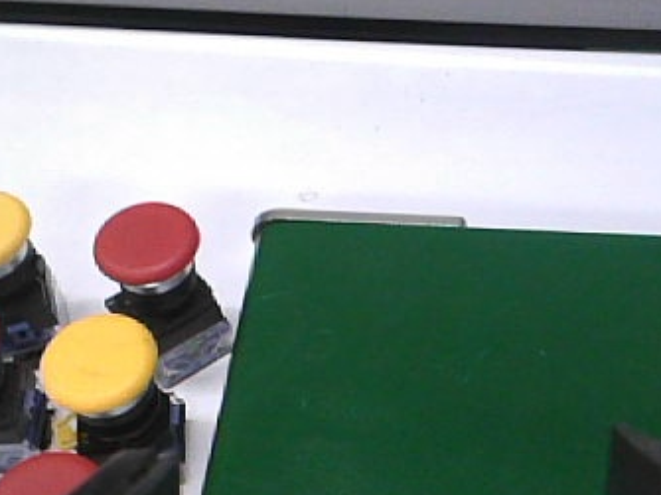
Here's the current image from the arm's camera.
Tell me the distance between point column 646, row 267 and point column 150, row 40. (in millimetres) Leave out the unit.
316
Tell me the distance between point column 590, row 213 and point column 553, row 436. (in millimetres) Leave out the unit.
171
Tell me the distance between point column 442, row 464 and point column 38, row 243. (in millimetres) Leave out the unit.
242
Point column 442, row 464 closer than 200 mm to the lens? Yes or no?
No
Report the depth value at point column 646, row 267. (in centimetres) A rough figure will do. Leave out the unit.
34
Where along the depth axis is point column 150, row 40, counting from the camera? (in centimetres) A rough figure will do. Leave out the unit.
55
